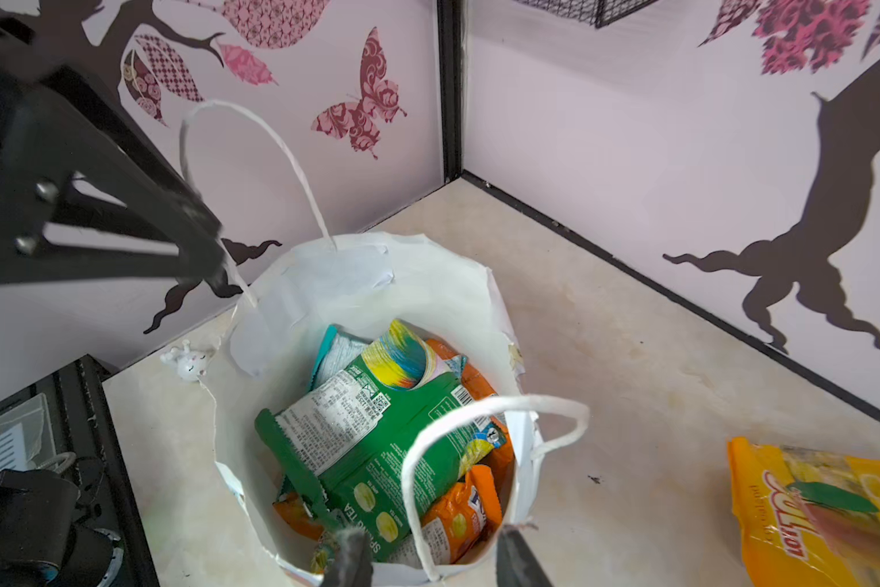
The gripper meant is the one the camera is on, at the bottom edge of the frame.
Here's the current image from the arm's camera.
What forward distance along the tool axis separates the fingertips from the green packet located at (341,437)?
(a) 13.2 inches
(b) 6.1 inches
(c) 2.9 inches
b
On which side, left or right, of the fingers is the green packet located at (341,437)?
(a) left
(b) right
a
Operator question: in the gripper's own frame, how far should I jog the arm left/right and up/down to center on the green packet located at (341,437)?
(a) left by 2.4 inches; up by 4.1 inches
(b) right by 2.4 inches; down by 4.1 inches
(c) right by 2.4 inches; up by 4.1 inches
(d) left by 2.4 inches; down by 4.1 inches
d
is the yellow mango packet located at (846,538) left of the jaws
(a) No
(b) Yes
a
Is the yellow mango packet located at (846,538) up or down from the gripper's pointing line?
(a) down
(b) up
a
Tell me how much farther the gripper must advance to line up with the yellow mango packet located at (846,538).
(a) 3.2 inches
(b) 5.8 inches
b
